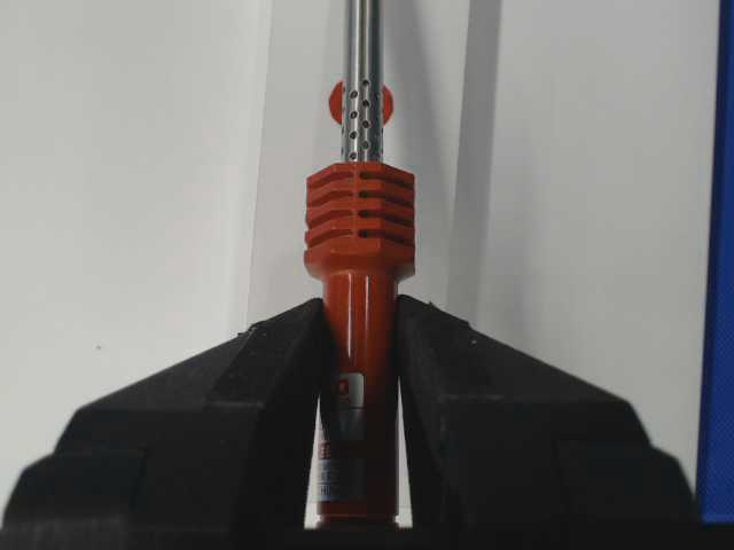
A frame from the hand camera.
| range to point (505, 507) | 3 inches |
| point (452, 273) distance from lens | 9 inches |
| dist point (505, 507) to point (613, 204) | 7 inches |
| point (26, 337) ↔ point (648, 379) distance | 7 inches |
